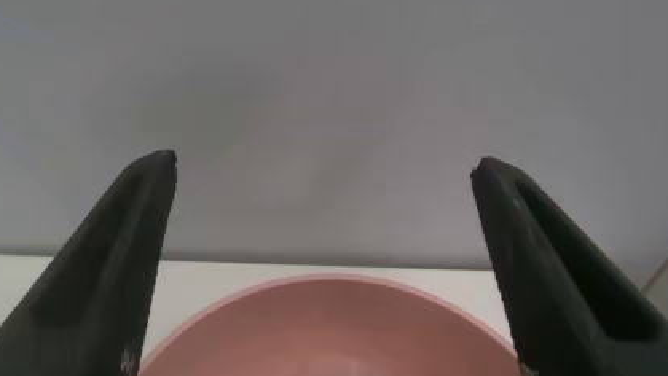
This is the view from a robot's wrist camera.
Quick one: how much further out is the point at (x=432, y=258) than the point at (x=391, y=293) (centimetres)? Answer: 9.7 cm.
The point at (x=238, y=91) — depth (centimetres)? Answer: 21.2 cm.
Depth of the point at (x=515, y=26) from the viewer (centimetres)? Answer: 19.8 cm.
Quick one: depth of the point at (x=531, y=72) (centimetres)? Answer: 21.2 cm.
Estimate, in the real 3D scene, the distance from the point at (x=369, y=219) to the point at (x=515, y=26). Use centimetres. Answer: 11.4 cm.
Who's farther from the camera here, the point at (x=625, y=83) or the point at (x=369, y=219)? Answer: The point at (x=369, y=219).
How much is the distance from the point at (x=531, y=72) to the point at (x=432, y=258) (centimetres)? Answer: 11.8 cm.
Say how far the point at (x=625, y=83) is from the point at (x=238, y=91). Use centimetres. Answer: 15.5 cm.
